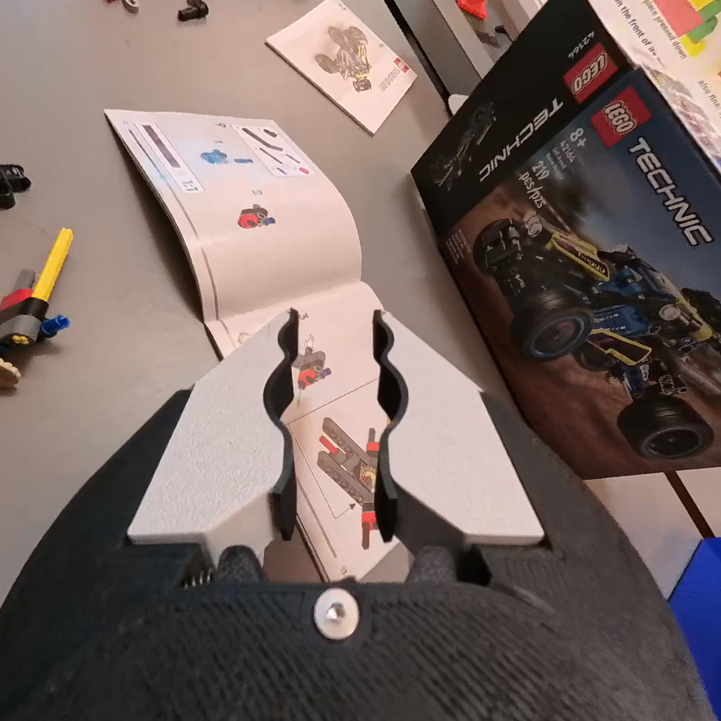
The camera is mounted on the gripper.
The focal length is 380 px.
Question: what depth is the small leaflet seen at [341, 62] at
Answer: 31.7 cm

Question: what depth is the open instruction booklet seen at [255, 237] at
Answer: 18.5 cm

Question: what depth is the spot at [259, 122] at
Answer: 24.2 cm

Question: what depth is the spot at [697, 153] at
Answer: 18.0 cm

Question: what depth is the spot at [578, 163] at
Answer: 21.3 cm

